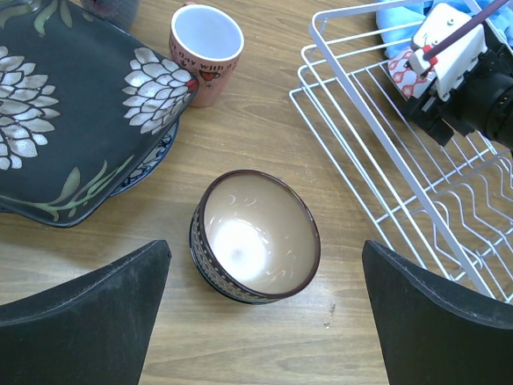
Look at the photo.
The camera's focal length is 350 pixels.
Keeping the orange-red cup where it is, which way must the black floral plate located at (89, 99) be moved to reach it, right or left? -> right
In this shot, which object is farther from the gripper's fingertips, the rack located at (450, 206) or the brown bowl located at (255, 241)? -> rack
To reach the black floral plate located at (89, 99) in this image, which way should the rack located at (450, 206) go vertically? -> up
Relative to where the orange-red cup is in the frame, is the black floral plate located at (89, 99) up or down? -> down
